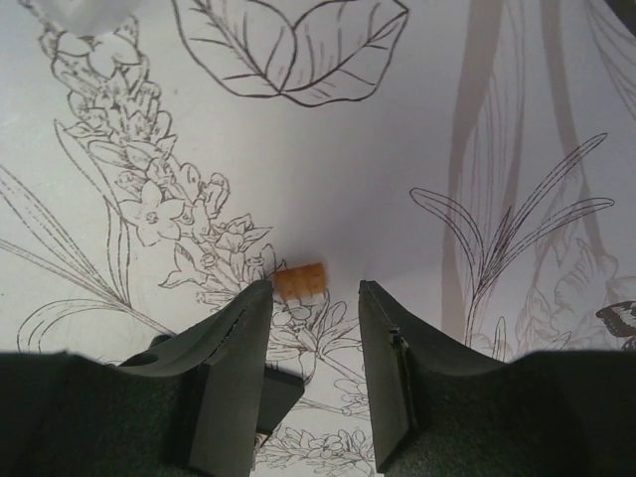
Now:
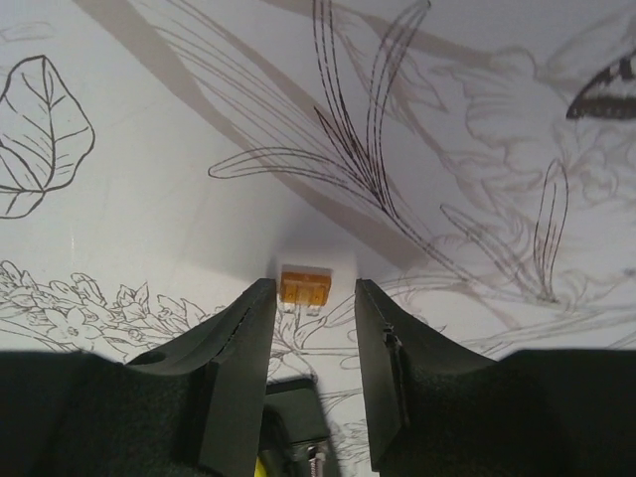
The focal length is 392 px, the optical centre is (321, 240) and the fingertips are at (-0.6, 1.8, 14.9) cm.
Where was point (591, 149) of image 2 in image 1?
[587, 338]
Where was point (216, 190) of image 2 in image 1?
[402, 205]
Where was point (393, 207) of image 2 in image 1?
[479, 298]
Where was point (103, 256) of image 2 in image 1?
[262, 183]
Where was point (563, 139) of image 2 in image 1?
[584, 323]
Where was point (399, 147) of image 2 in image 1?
[520, 268]
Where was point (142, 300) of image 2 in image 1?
[250, 238]
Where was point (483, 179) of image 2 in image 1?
[534, 317]
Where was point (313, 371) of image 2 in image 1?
[312, 375]
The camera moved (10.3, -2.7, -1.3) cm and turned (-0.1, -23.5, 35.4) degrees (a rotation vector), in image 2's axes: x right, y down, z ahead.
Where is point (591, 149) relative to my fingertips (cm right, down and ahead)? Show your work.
Match in image 1: (587, 338)
Lens distortion: small
Without the rotation = (587, 338) rotated by (0.1, 23.5, -35.4) degrees = (946, 55)
Parallax in x = 946 - 591 = 355 px
Pixels from centre = 946 - 321 = 625 px
Depth = (focal length * move right - pixels from centre * move ahead) / parallax = (392 * 10.3 - 625 * (-1.3)) / 355 = (4037.6 - (-812.5)) / 355 = 4850.1 / 355 = 13.7 cm
Right of the camera ~ 9.6 cm
Down from the camera ~ -3.2 cm
From the fingertips = (right, down, depth) - fingertips = (9.6, -3.2, 13.7) - (-0.6, 1.8, 14.9) = (10.2, -5.0, -1.2) cm
Between the fingers? no
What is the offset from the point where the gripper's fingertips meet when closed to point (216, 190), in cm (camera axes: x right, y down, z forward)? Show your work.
Match in image 1: (402, 205)
Lens distortion: small
Without the rotation = (402, 205) rotated by (0.1, 23.5, -35.4) degrees = (539, 97)
Parallax in x = 539 - 216 = 323 px
Pixels from centre = 539 - 321 = 218 px
Depth = (focal length * move right - pixels from centre * move ahead) / parallax = (392 * 10.3 - 218 * (-1.3)) / 323 = (4037.6 - (-283.4)) / 323 = 4321 / 323 = 13.4 cm
Right of the camera = (x - centre x) * depth / focal length = (216 - 321) * 13.4 / 392 = -3.6 cm
Down from the camera = (y - centre y) * depth / focal length = (190 - 240) * 13.4 / 392 = -1.7 cm
From the fingertips = (right, down, depth) - fingertips = (-3.6, -1.7, 13.4) - (-0.6, 1.8, 14.9) = (-3.0, -3.5, -1.5) cm
Between the fingers? no
